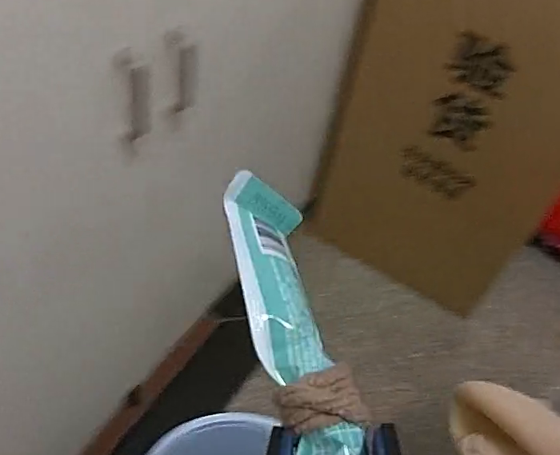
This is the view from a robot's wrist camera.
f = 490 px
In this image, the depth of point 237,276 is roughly forty inches.
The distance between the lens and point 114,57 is sixteen inches.
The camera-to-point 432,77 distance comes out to thirty-two inches.
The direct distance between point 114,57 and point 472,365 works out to thirty-six inches.
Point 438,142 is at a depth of thirty-five inches.
